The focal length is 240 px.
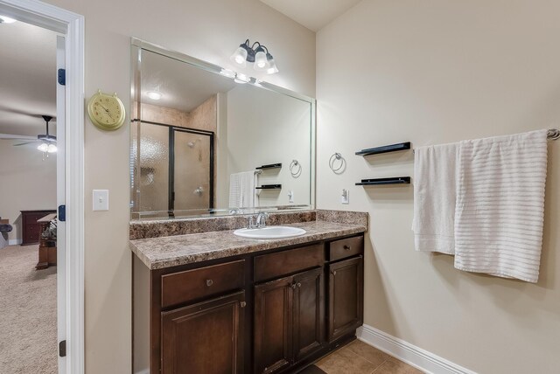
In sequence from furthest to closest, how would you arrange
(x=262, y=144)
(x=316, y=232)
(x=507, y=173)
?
(x=262, y=144), (x=316, y=232), (x=507, y=173)

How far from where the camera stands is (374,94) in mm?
1958

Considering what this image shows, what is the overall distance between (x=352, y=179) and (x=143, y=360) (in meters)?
1.92

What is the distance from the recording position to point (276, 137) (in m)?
2.32

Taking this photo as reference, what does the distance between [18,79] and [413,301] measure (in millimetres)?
4656

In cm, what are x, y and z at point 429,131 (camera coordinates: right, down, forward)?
(100, -37, 164)

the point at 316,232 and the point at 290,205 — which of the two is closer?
the point at 316,232

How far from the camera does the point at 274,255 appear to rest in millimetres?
1424

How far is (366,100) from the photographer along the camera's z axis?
2010 mm

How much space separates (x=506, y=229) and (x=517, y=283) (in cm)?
30

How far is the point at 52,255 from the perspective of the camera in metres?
3.83

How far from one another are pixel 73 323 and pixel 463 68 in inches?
104

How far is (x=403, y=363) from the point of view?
67.4 inches

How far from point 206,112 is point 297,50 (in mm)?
1131

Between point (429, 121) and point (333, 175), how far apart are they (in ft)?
2.81

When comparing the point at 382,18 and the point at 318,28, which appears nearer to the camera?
the point at 382,18

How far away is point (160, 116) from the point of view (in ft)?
5.29

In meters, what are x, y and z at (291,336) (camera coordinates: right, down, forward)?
(0.07, 0.92, 1.49)

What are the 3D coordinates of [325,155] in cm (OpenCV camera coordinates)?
(43, -30, 234)

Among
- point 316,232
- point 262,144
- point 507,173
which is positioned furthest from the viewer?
point 262,144

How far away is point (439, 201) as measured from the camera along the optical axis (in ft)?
5.01

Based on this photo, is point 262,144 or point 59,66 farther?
point 262,144

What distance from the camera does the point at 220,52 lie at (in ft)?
5.98
